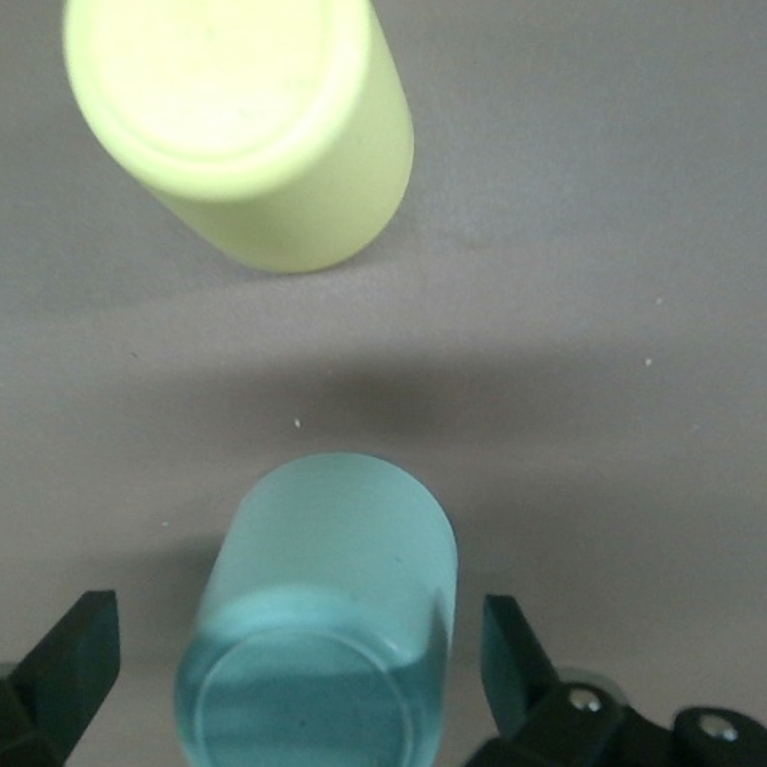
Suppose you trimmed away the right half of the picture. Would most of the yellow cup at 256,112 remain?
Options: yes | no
yes
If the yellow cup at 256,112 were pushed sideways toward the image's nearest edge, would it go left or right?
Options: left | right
left
